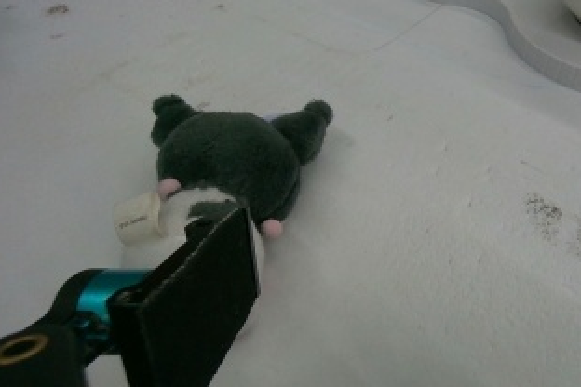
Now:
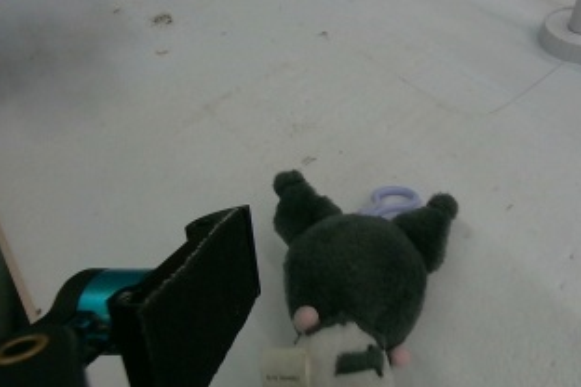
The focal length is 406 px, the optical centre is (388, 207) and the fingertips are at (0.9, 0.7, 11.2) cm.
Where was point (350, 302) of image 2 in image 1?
[210, 171]
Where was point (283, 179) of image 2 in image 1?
[162, 101]
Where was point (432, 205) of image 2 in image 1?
[306, 109]
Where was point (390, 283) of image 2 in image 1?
[249, 153]
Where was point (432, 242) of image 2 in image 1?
[304, 136]
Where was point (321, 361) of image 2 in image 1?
[174, 210]
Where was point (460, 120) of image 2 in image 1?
[347, 58]
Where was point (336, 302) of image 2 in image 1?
[196, 171]
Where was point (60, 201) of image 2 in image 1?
out of view
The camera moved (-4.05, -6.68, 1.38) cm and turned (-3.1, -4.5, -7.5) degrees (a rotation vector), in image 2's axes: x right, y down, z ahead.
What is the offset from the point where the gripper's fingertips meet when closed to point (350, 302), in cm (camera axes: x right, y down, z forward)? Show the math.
In image 1: (210, 171)
Lens distortion: small
With the camera's turn undone = (210, 171) rotated by (3.1, 4.5, 7.5) degrees = (253, 130)
Disparity in y = 130 - 302 = -172 px
Pixels from centre = 130 - 207 = -77 px
Depth = (focal length * move down - pixels from centre * move ahead) / disparity = (406 * (-6.68) - (-77) * 1.38) / (-172) = (-2712.08 - (-106.26)) / (-172) = -2605.82 / (-172) = 15.2 cm
Right of the camera = (x - centre x) * depth / focal length = (350 - 388) * 15.2 / 406 = -1.4 cm
Down from the camera = (y - centre y) * depth / focal length = (302 - 207) * 15.2 / 406 = 3.6 cm
From the fingertips = (right, down, depth) - fingertips = (-1.4, 3.6, 15.2) - (0.9, 0.7, 11.2) = (-2.3, 2.9, 4.0) cm
Between the fingers? no
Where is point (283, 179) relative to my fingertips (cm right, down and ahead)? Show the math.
In image 1: (162, 101)
Lens distortion: small
With the camera's turn undone = (162, 101) rotated by (3.1, 4.5, 7.5) degrees = (215, 56)
Disparity in y = 56 - 179 = -123 px
Pixels from centre = 56 - 207 = -151 px
Depth = (focal length * move down - pixels from centre * move ahead) / disparity = (406 * (-6.68) - (-151) * 1.38) / (-123) = (-2712.08 - (-208.38)) / (-123) = -2503.7 / (-123) = 20.4 cm
Right of the camera = (x - centre x) * depth / focal length = (283 - 388) * 20.4 / 406 = -5.3 cm
Down from the camera = (y - centre y) * depth / focal length = (179 - 207) * 20.4 / 406 = -1.4 cm
From the fingertips = (right, down, depth) - fingertips = (-5.3, -1.4, 20.4) - (0.9, 0.7, 11.2) = (-6.2, -2.1, 9.2) cm
Between the fingers? no
